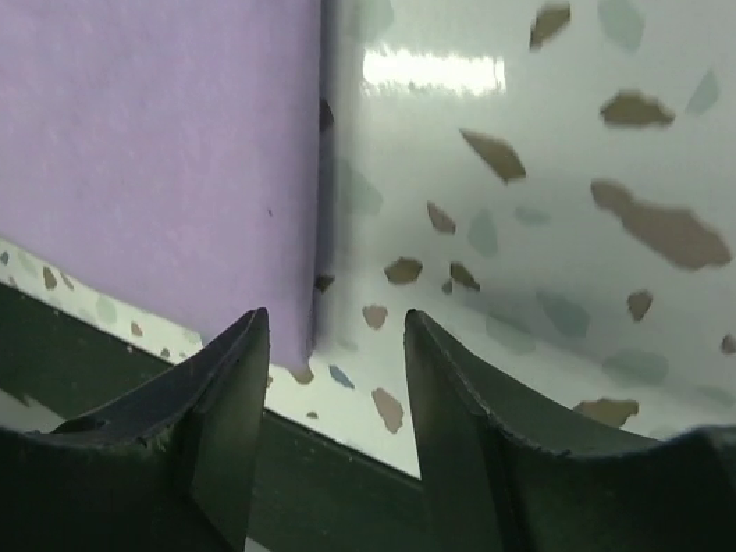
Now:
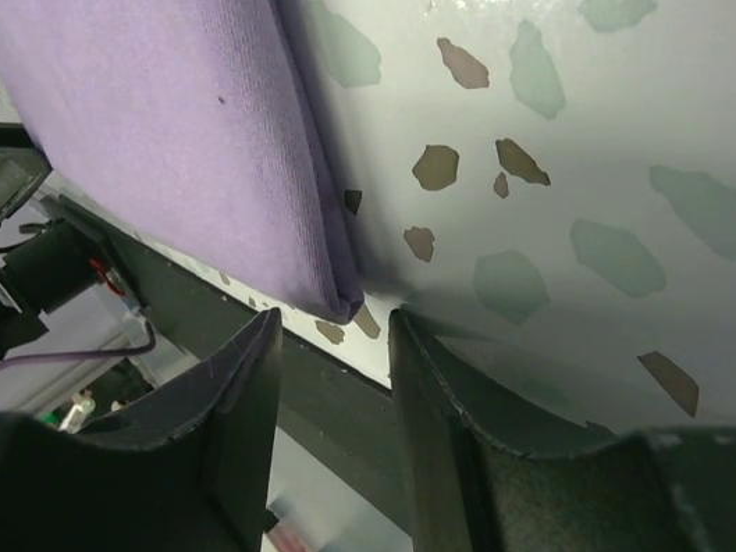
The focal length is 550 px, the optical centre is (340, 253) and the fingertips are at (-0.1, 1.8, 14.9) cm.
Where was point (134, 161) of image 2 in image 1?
[125, 230]
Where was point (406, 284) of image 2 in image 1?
[352, 344]
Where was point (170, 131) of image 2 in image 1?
[186, 217]
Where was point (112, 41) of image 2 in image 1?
[149, 142]
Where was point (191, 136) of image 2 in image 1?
[211, 226]
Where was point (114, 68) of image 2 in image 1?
[140, 161]
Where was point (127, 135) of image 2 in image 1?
[125, 210]
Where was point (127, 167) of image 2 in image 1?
[112, 233]
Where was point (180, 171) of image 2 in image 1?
[183, 247]
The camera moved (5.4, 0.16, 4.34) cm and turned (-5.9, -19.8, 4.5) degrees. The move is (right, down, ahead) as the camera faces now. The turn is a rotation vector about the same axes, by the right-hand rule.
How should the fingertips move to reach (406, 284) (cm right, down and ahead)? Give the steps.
In image 1: (352, 344)
Lens distortion: small
Corrected for the turn = (352, 344) rotated by (5.9, 19.8, -4.5) degrees = (556, 281)
Shift in x = 556 − 406 = 150 px
Pixels from centre = 556 − 340 = 216 px
Depth = (focal length × move right − pixels from centre × move ahead) ÷ shift = (550 × 5.4 − 216 × 4.34) ÷ 150 = (2970 − 937.44) ÷ 150 = 2032.56 ÷ 150 = 13.6 cm
Right of the camera = (x − centre x) × depth ÷ focal length = (406 − 340) × 13.6 ÷ 550 = 1.6 cm
Down from the camera = (y − centre y) × depth ÷ focal length = (284 − 253) × 13.6 ÷ 550 = 0.8 cm
From the fingertips = (right, down, depth) − fingertips = (1.6, 0.8, 13.6) − (-0.1, 1.8, 14.9) = (1.7, -1.0, -1.3) cm
Between the fingers? maybe
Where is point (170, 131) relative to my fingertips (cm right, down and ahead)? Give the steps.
In image 1: (186, 217)
Lens distortion: small
Corrected for the turn = (186, 217) rotated by (5.9, 19.8, -4.5) degrees = (375, 166)
Shift in x = 375 − 170 = 205 px
Pixels from centre = 375 − 340 = 35 px
Depth = (focal length × move right − pixels from centre × move ahead) ÷ shift = (550 × 5.4 − 35 × 4.34) ÷ 205 = (2970 − 151.9) ÷ 205 = 2818.1 ÷ 205 = 13.7 cm
Right of the camera = (x − centre x) × depth ÷ focal length = (170 − 340) × 13.7 ÷ 550 = -4.2 cm
Down from the camera = (y − centre y) × depth ÷ focal length = (131 − 253) × 13.7 ÷ 550 = -3.0 cm
From the fingertips = (right, down, depth) − fingertips = (-4.2, -3.0, 13.7) − (-0.1, 1.8, 14.9) = (-4.1, -4.8, -1.2) cm
Between the fingers? no
